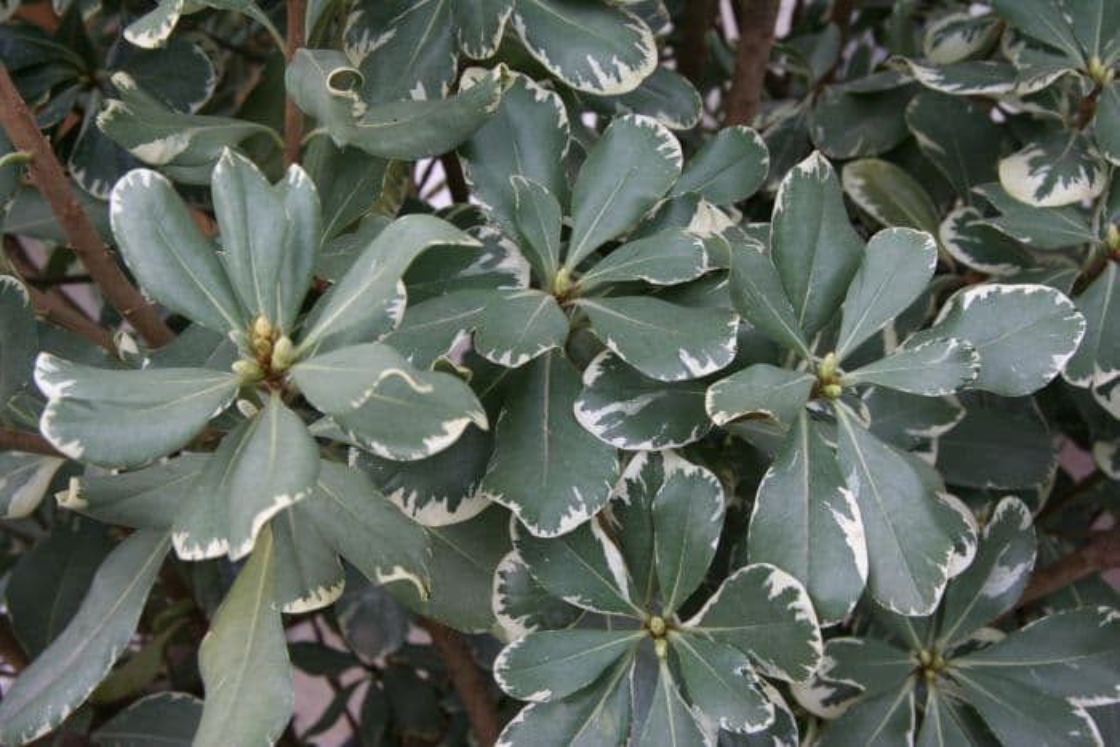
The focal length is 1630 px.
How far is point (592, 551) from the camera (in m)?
0.550
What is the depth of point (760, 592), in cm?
51.8
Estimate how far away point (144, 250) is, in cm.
49.1
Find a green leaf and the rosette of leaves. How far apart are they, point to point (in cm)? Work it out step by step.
Green leaf: at (388, 119), depth ~ 52.2 cm
Rosette of leaves: at (828, 405), depth ~ 54.7 cm
Difference in the image plane ~ 17.2 cm
Depth difference = 54.7 - 52.2 = 2.5 cm
Straight-line distance = sqrt(difference in the image plane**2 + depth difference**2) = sqrt(17.2**2 + 2.5**2) = 17.4 cm
